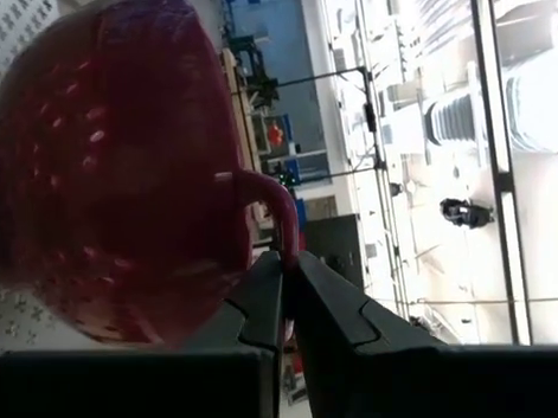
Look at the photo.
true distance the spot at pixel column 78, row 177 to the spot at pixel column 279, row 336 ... 72 mm.
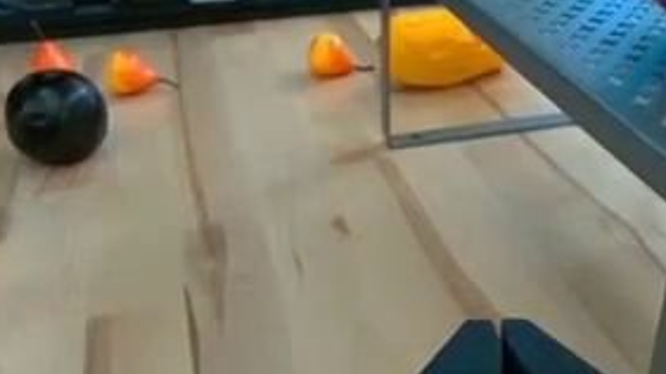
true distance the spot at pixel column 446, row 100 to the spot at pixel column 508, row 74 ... 69 mm.
